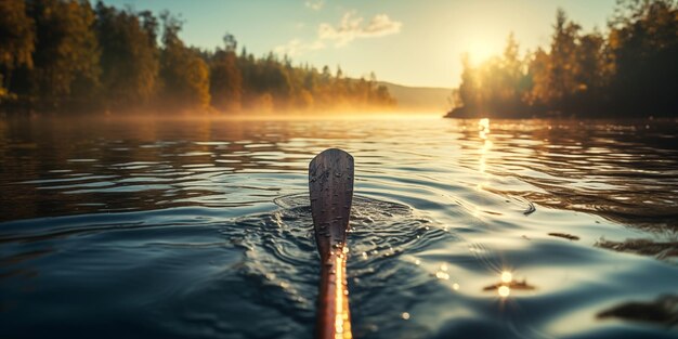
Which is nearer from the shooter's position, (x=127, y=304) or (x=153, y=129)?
(x=127, y=304)

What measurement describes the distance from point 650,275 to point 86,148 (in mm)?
13492

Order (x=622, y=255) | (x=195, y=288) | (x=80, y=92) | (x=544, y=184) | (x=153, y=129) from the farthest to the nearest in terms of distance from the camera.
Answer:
(x=80, y=92), (x=153, y=129), (x=544, y=184), (x=622, y=255), (x=195, y=288)

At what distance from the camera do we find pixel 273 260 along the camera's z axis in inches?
122

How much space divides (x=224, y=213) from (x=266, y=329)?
8.74ft

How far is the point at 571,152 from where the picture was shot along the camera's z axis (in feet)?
37.7

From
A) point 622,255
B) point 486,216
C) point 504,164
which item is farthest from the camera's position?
point 504,164

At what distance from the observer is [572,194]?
5562 mm

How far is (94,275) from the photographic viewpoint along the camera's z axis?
9.28 feet

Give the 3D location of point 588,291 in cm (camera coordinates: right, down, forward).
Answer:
(152, 74, 254)

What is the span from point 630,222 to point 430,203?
2.06 m

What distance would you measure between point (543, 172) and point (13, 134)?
2003 cm

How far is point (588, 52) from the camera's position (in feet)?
193

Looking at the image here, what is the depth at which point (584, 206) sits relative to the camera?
4809mm

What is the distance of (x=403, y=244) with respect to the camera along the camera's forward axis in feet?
11.4

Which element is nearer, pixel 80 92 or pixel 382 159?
pixel 382 159

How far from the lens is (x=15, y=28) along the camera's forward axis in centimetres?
3800

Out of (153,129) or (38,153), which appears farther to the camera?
(153,129)

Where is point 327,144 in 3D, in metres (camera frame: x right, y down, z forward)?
(-0.42, -0.91, 15.20)

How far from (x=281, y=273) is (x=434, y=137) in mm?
18524

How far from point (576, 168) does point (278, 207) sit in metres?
6.31

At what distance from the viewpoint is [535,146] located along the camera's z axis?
44.7ft

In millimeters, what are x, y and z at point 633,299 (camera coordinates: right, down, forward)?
(1709, 756, 2422)
